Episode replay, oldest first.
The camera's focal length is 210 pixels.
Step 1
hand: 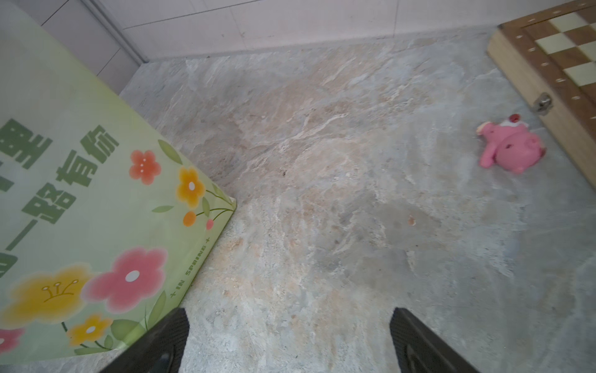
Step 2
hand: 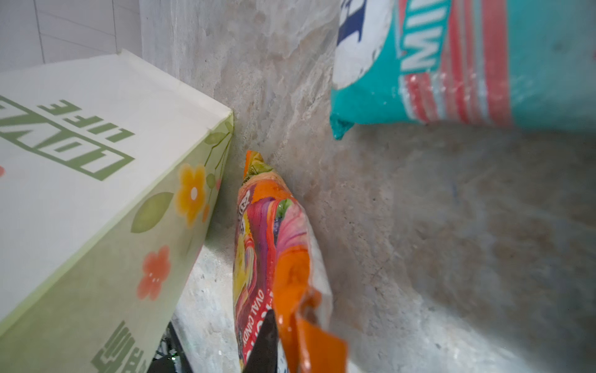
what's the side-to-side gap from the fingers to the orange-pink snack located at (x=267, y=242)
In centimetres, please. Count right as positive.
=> -0.9
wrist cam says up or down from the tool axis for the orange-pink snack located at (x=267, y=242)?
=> up
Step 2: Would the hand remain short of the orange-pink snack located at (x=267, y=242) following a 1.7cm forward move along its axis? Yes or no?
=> yes
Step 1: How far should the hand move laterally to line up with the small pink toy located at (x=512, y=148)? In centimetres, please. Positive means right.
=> 22.9
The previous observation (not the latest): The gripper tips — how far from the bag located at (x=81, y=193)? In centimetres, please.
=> 17.4
